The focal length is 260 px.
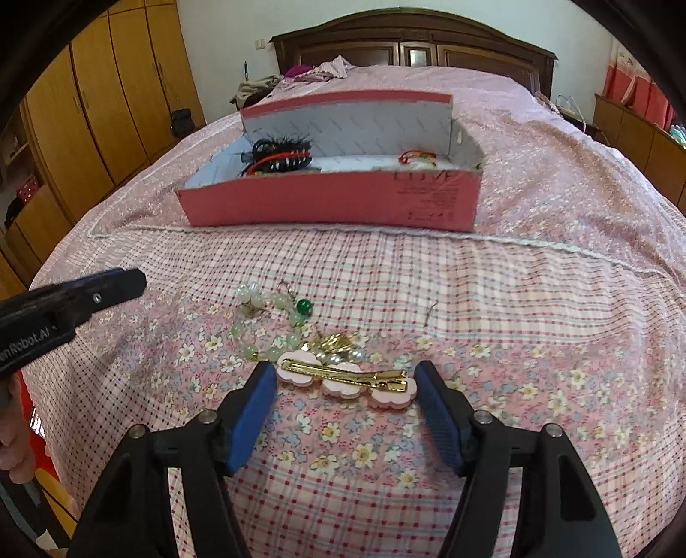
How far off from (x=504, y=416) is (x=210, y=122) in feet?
9.198

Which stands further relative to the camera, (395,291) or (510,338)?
(395,291)

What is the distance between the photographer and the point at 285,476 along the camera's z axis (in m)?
0.094

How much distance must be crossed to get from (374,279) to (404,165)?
176 millimetres

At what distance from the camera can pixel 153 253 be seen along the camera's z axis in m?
0.220

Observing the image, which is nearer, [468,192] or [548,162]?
[468,192]

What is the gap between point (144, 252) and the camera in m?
0.226

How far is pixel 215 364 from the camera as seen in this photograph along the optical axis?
0.134 meters

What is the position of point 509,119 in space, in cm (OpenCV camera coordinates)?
(40.4, -43.7, 43.6)

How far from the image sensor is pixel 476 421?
0.228 feet

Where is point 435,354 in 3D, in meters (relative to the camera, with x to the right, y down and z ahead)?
(0.046, 0.029, 0.125)

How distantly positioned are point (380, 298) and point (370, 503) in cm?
11.0

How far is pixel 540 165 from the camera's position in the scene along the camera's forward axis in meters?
0.249

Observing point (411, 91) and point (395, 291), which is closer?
point (395, 291)

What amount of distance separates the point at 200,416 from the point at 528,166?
396mm

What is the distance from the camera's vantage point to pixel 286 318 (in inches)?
6.02

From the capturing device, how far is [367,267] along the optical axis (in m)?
0.169

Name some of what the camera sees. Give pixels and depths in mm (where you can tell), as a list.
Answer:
- pink jewelry box (334,202): 185 mm
- pale green bead bracelet (266,317)
- pink cloud-shaped hair clip (343,380): 115 mm
- small wire hook (430,310)
- headboard (407,47)
